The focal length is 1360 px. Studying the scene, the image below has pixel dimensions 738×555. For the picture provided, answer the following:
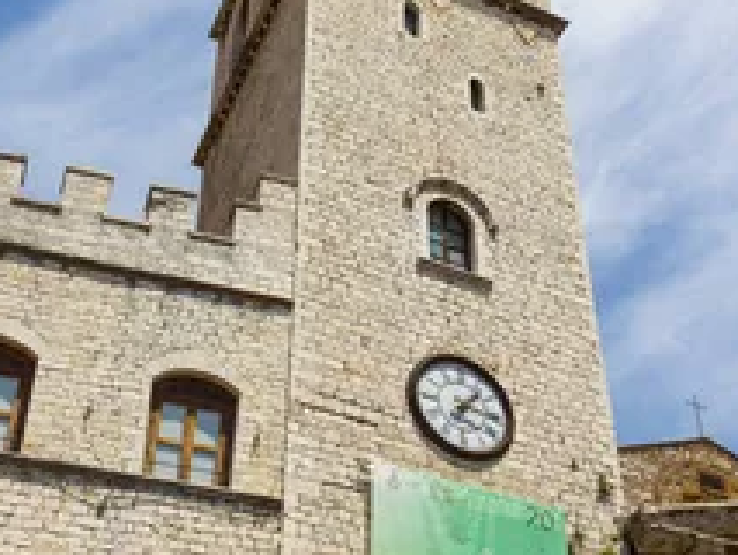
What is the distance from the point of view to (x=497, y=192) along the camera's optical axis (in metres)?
20.1

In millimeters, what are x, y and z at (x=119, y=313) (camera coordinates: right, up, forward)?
(-2952, -423, 16286)

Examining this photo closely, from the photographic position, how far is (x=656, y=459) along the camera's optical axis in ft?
66.1

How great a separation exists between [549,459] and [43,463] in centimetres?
643

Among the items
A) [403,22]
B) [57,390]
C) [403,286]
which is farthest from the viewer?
[403,22]

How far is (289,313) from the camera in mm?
17115

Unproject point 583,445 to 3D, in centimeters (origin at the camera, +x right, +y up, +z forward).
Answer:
(282, -219, 1784)

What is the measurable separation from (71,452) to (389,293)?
492 centimetres

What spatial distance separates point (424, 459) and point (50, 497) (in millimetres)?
4537

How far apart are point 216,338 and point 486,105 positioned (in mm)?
6915

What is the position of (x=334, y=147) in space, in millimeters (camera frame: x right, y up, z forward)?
(-481, 1838, 19143)

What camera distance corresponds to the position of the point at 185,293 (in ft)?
55.0

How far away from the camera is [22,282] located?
53.0 ft

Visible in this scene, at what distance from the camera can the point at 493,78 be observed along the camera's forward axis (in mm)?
21735

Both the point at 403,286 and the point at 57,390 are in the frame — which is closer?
the point at 57,390

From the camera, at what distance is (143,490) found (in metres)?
14.8

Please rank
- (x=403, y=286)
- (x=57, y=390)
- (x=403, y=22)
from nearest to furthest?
(x=57, y=390) → (x=403, y=286) → (x=403, y=22)

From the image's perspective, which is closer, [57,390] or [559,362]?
[57,390]

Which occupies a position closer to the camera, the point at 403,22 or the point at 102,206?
the point at 102,206

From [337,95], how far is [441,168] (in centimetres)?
185

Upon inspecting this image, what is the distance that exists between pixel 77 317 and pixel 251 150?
256 inches

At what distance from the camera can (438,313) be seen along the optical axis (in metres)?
18.1

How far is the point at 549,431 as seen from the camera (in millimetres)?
17736
